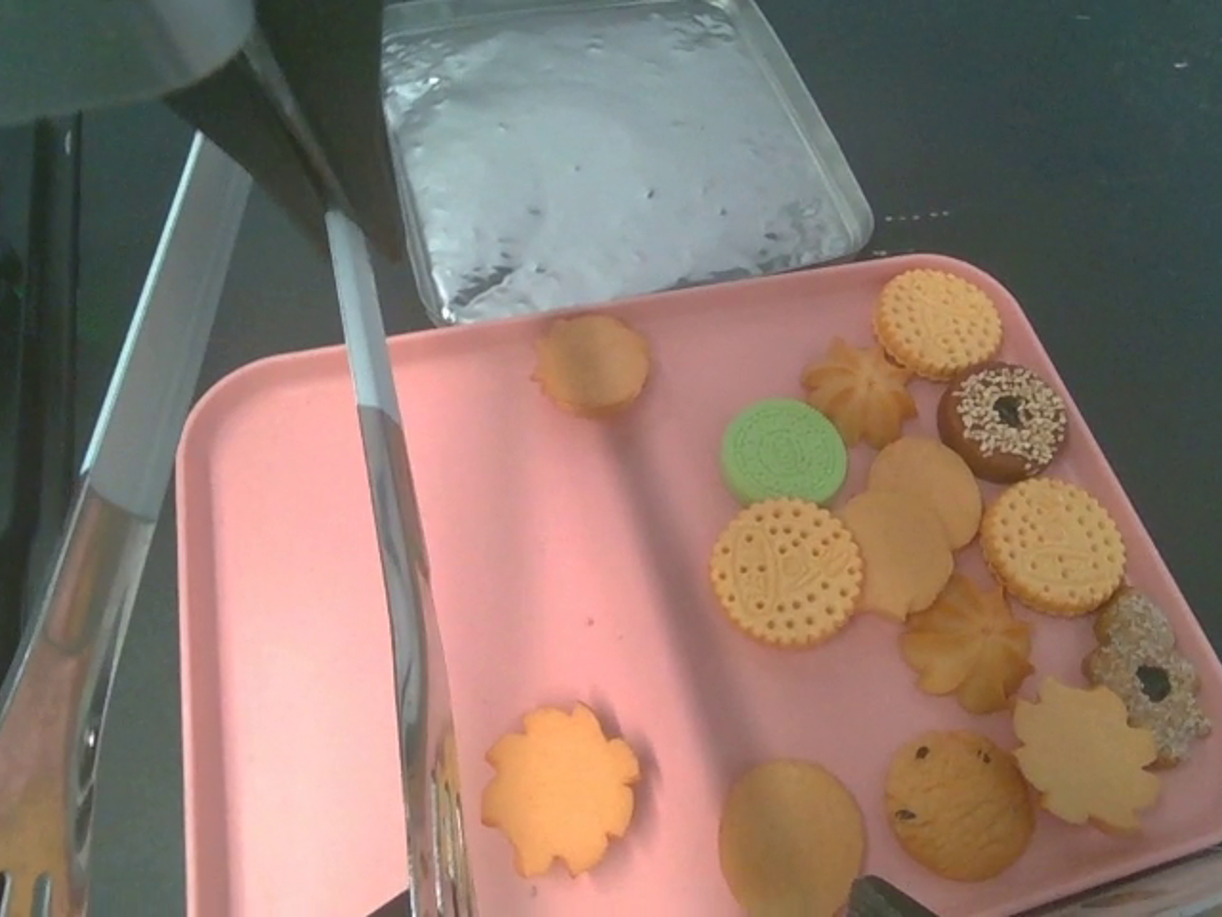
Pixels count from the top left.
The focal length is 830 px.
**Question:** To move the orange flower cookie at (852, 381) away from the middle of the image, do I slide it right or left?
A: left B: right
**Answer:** B

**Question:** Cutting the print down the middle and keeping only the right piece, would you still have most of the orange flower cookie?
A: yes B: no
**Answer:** A

